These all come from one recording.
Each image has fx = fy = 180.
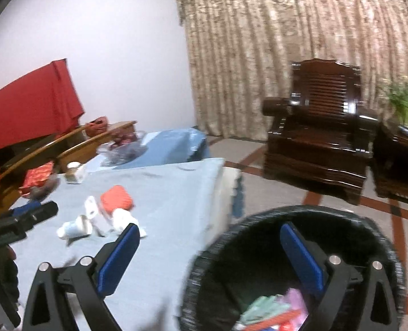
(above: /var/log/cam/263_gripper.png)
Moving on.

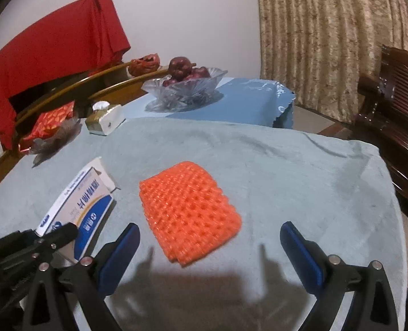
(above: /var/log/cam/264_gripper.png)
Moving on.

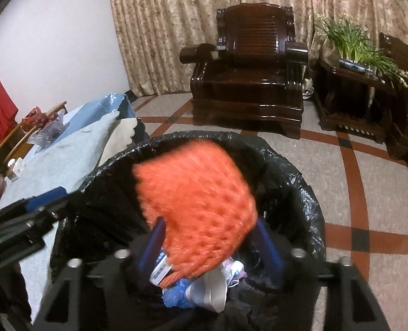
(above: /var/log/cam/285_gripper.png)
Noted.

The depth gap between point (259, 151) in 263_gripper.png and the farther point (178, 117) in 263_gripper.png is 59.8 cm.
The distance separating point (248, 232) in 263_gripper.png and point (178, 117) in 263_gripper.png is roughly 235.5 cm.
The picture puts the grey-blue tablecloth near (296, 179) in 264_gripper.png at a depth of 19.6 cm.
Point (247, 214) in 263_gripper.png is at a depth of 101.3 cm.
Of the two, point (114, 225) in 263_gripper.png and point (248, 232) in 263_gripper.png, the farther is point (114, 225) in 263_gripper.png.
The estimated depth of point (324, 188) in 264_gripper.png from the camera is 17.5 cm.
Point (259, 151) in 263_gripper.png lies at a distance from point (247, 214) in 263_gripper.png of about 100.0 cm.
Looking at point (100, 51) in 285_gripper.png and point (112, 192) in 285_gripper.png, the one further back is point (100, 51) in 285_gripper.png.
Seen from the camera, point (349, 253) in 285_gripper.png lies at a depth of 45.7 cm.
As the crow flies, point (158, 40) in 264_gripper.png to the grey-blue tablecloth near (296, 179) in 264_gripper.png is 165.9 cm.
